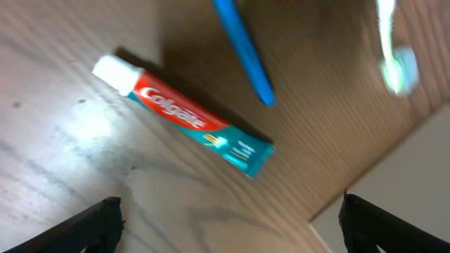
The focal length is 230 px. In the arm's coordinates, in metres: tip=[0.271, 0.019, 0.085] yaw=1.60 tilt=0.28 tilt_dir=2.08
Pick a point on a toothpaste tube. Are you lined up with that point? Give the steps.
Toothpaste tube: at (246, 151)
Going straight down, the gripper lands at: (198, 136)
Gap right in the picture ≈ 0.040 m
Gap up in the picture ≈ -0.018 m
Picture right, in the arm's axes = (cos(yaw), sin(yaw)) = (cos(1.60), sin(1.60)) = (-0.029, 1.000)
Picture up, in the arm's axes = (-sin(yaw), cos(yaw)) = (-1.000, -0.029)
Move = gap right × picture right + gap up × picture up = 0.040 × (-0.029, 1.000) + (-0.018) × (-1.000, -0.029) = (0.017, 0.041) m
Target = tip + move = (0.271, 0.019) + (0.017, 0.041) = (0.288, 0.060) m
Distance to move = √(0.017² + 0.041²) = 0.044 m
Lined up (within 0.02 m)? 0.044 ≥ 0.02, so no
